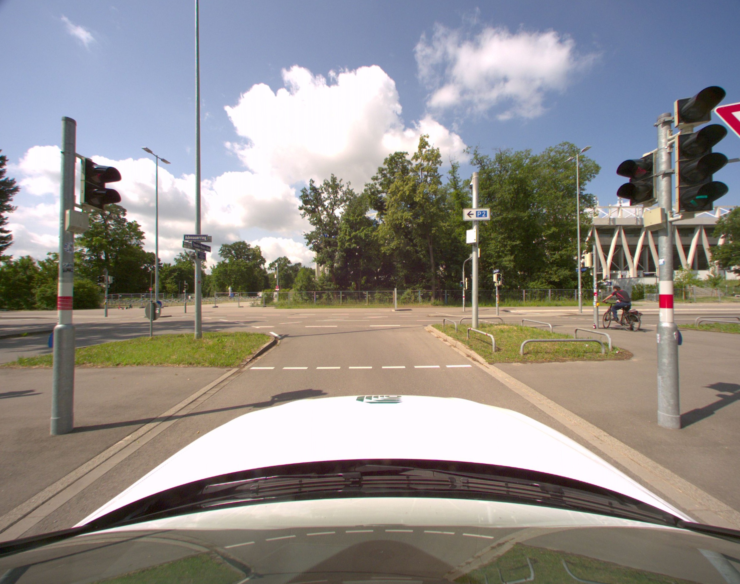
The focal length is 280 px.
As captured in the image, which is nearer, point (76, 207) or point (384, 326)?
point (76, 207)

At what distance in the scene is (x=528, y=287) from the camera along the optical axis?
38183mm

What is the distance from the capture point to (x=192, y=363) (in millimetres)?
6056

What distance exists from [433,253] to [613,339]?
3014 cm

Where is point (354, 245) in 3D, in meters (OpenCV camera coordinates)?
(-2.78, -5.94, 36.75)

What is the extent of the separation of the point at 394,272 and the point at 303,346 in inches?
1267

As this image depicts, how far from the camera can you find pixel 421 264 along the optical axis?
38837 millimetres

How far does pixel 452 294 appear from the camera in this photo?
40.0m

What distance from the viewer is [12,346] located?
8655 mm

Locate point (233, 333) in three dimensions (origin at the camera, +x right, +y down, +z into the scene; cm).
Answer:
(-501, 151, 976)

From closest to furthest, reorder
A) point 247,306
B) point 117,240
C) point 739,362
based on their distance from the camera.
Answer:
point 739,362 < point 247,306 < point 117,240

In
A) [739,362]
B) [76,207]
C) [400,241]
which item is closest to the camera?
[76,207]

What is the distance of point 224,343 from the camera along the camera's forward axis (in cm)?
790

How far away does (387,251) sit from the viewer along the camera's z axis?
38.8 m

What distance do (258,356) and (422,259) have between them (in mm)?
33015

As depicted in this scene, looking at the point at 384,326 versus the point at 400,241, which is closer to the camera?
the point at 384,326

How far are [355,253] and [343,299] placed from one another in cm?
697

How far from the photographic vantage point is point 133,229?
61.5 metres

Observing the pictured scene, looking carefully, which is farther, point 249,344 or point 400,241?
point 400,241

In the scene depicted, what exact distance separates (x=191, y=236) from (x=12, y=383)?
16.8 ft

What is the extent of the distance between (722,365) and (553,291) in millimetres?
37931

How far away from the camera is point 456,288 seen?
37851 mm

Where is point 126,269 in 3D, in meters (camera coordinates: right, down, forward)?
(-54.30, -4.52, 60.57)
